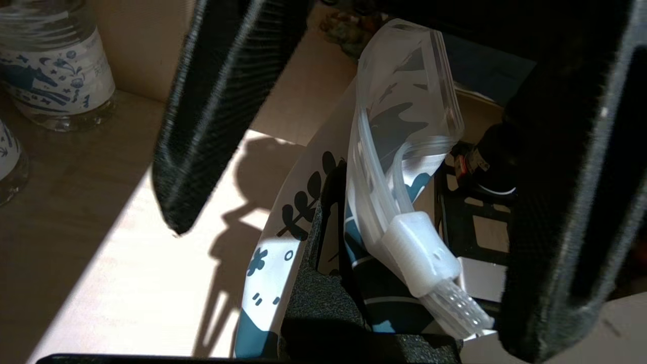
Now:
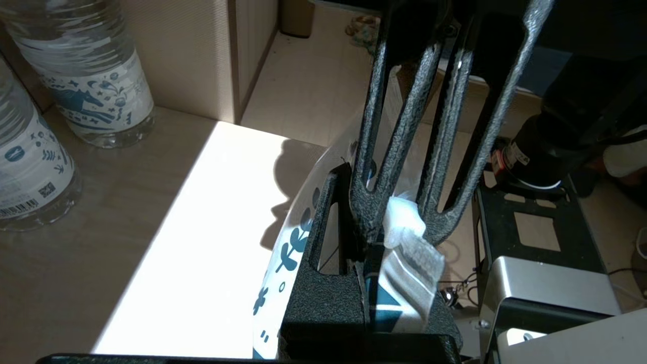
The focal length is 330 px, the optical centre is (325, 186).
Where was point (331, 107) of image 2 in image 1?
[302, 102]
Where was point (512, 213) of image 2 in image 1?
[471, 216]
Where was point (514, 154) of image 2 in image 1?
[476, 160]
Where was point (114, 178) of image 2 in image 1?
[67, 165]
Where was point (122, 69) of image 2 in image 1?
[81, 48]
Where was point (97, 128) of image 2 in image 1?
[49, 109]
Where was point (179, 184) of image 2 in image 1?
[140, 174]
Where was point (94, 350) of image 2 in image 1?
[36, 350]
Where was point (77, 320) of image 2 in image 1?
[17, 318]
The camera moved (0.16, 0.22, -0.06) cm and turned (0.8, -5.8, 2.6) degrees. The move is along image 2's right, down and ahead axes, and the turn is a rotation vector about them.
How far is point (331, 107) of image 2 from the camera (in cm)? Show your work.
Match in image 1: (302, 102)
Lens distortion: small
With the camera's turn undone = (302, 102) rotated by (-0.8, 5.8, -2.6) degrees = (332, 107)
Parallax in x = 332 − 331 = 1 px, too small to triangulate
Depth ≈ 157.9 cm
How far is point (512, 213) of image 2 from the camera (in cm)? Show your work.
Match in image 1: (471, 216)
Lens distortion: small
With the camera's turn undone = (471, 216) rotated by (-0.8, 5.8, -2.6) degrees = (515, 215)
Parallax in x = 515 − 512 = 3 px, too small to triangulate
Depth ≈ 45.9 cm
